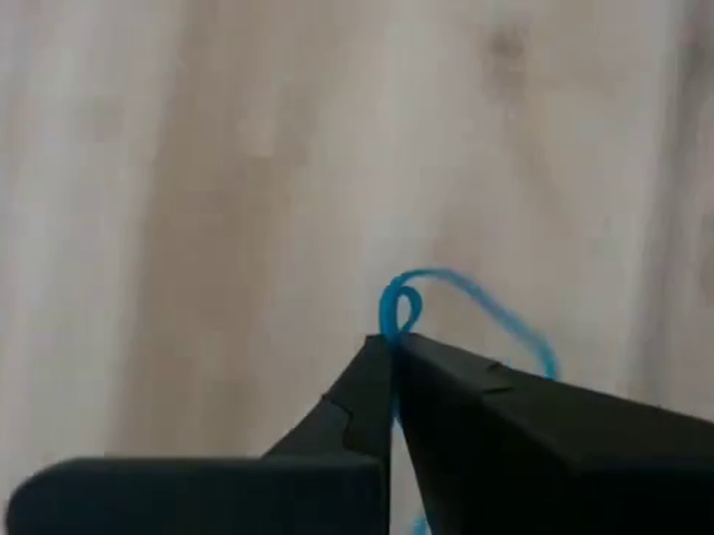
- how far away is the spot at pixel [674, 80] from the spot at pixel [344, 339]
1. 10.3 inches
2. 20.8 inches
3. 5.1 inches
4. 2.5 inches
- 3.
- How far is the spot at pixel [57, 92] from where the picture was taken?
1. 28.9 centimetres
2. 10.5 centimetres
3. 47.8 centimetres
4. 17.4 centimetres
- 4.
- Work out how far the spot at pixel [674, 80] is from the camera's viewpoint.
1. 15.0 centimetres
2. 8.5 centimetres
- 1.
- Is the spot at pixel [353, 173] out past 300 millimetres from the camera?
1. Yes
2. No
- 2.
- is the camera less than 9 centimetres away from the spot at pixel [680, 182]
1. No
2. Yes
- 1.
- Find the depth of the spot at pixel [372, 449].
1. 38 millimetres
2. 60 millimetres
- 2.
